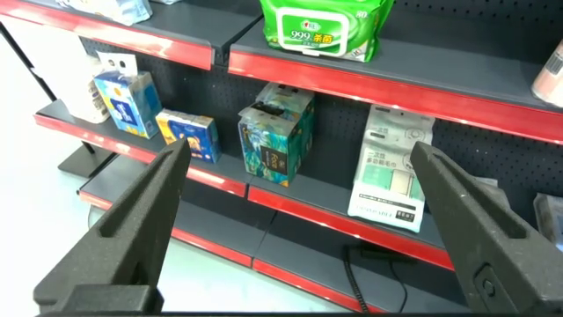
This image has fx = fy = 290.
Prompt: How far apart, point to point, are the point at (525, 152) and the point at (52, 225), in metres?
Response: 1.590 m

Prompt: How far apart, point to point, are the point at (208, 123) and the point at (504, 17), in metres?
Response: 0.661 m

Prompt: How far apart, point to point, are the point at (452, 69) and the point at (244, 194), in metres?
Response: 0.539 m

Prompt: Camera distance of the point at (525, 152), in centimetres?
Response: 69.8 cm

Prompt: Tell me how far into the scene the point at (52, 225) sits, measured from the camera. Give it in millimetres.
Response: 1136 mm

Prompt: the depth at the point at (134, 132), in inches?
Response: 34.0 in

